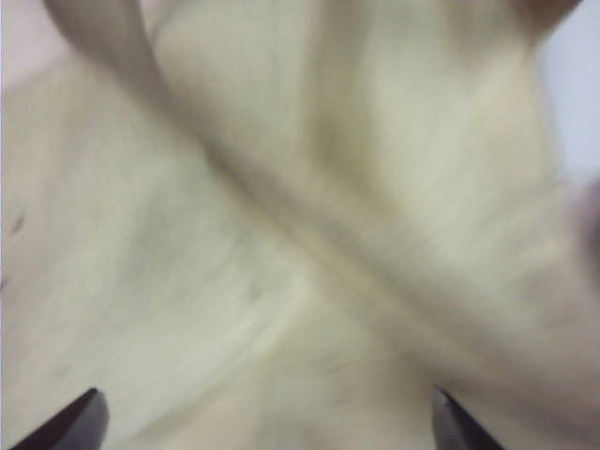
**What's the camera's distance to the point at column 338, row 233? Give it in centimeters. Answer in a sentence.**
From the lens, the point at column 338, row 233 is about 20.3 cm away.

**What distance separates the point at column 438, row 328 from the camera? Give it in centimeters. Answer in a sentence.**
The estimated depth of the point at column 438, row 328 from the camera is 21.8 cm.

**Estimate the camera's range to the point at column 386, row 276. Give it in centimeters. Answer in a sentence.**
The distance from the camera to the point at column 386, row 276 is 21.0 cm.

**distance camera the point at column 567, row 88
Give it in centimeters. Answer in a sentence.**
The z-distance from the camera to the point at column 567, row 88 is 21.4 cm.

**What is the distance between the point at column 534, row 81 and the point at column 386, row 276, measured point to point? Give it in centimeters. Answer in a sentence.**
The distance of the point at column 534, row 81 from the point at column 386, row 276 is about 11.9 cm.

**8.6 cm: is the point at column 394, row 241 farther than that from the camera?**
yes

